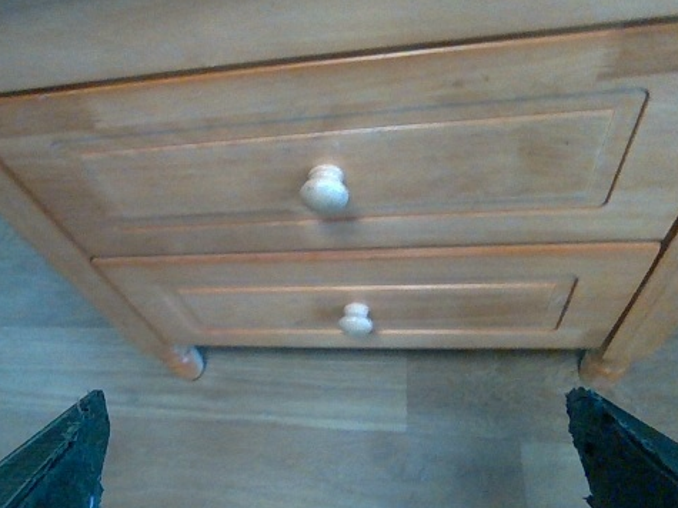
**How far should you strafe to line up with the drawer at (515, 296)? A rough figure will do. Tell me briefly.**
It's 15 centimeters right.

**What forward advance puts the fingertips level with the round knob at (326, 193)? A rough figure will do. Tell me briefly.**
Estimated 19 centimeters.

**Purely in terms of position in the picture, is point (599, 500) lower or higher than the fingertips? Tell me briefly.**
Point (599, 500) is lower in the picture.

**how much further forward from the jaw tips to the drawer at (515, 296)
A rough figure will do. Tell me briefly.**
25 centimeters.

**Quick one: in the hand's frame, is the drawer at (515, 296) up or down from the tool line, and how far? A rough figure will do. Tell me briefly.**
Go 13 centimeters down.

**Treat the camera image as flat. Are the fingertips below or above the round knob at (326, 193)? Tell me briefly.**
In the camera image, the fingertips are below the round knob at (326, 193).

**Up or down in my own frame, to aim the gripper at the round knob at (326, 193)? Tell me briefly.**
It's down.

